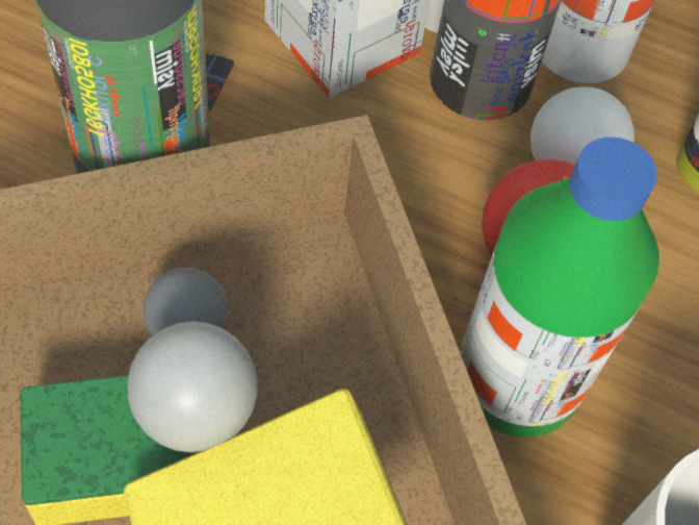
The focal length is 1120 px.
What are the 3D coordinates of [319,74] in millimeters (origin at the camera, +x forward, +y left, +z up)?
(666, 18, 112)

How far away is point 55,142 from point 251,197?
0.447 feet

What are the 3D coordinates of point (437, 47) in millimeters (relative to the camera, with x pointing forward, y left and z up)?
(650, -51, 124)

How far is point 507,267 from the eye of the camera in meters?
0.469

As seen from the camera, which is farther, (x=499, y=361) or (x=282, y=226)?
(x=282, y=226)

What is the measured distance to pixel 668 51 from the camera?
0.710 meters

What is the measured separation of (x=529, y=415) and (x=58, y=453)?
22.4 centimetres

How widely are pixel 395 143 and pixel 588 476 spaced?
22.1 cm

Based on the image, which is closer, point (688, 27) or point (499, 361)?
point (499, 361)

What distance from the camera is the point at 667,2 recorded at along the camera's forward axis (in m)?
0.731

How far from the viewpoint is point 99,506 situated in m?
0.512

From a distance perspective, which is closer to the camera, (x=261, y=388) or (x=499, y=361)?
(x=499, y=361)

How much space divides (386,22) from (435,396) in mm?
236

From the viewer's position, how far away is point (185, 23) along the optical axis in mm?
505

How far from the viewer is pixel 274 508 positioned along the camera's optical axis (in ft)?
1.501

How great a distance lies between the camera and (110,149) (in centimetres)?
55.8

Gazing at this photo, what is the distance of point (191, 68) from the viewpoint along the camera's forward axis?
1.754ft
